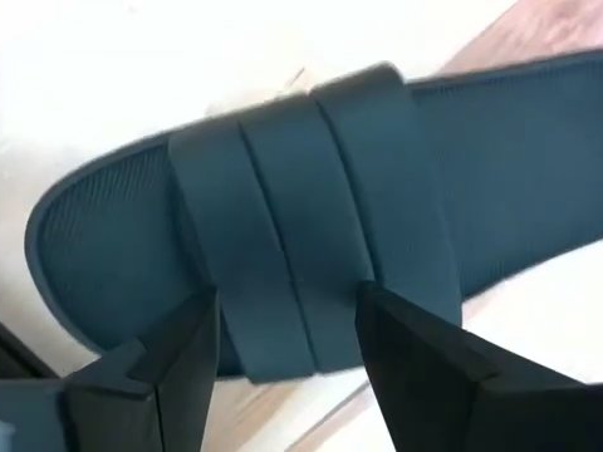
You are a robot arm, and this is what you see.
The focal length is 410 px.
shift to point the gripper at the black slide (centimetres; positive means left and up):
[-3, 3]
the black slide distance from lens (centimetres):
10
